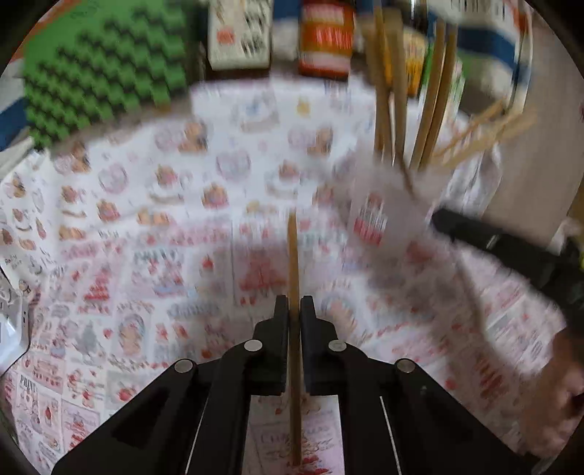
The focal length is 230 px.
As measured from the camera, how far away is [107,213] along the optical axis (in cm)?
19.2

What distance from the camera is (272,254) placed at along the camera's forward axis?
8.47 inches

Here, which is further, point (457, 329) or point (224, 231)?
point (224, 231)

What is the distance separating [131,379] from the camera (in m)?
0.112

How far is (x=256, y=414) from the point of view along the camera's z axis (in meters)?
0.112

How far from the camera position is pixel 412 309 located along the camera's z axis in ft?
0.573

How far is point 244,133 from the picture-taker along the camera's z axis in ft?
0.632

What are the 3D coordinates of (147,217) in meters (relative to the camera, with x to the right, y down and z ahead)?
(-0.165, -0.030, 0.220)

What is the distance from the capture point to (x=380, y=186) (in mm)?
171

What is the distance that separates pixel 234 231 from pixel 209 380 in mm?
186

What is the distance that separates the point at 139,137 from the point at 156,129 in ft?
0.063

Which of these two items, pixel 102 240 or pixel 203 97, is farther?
pixel 102 240

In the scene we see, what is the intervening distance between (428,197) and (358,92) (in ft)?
0.436

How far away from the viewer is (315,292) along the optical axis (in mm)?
186

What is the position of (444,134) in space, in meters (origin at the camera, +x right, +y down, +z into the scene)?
(0.226, -0.160, 0.242)

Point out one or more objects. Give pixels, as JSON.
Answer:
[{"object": "chopstick", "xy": [293, 263]}]

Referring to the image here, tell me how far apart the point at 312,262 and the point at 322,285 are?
28 mm

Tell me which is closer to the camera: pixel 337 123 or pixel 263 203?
pixel 337 123
